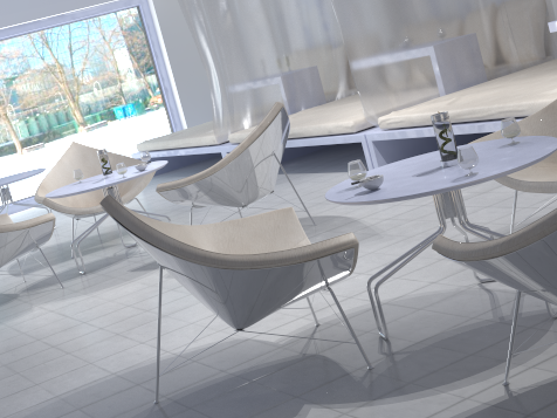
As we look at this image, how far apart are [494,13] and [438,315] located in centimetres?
456

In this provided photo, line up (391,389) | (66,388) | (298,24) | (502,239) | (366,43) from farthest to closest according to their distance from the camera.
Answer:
(298,24)
(366,43)
(66,388)
(391,389)
(502,239)

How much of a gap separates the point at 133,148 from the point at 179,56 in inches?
80.5

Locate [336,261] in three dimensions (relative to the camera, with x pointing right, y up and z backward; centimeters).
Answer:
(18, -17, -337)

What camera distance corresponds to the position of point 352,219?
238 inches

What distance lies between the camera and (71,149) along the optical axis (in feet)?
25.7

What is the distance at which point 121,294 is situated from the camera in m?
5.63

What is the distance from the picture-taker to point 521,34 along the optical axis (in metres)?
8.09

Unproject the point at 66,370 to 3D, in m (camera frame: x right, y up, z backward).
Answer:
(-0.91, -0.69, -4.39)

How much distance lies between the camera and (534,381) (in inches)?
121

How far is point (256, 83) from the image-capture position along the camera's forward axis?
945cm

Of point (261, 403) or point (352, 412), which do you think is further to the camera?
point (261, 403)

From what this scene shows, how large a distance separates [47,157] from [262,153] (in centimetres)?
767

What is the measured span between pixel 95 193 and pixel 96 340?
3084mm

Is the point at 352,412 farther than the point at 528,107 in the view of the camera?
No

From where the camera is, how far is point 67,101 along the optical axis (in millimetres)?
13272

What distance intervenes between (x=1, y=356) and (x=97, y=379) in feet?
3.26

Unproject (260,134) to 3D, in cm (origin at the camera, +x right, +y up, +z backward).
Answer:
(-11, 43, -596)

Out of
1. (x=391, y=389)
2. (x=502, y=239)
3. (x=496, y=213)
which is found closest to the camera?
(x=502, y=239)

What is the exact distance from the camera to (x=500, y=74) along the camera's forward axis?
803cm

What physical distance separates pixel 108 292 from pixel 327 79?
15.1 feet

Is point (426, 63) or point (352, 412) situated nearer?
point (352, 412)

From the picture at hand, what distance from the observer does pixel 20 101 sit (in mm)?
12957
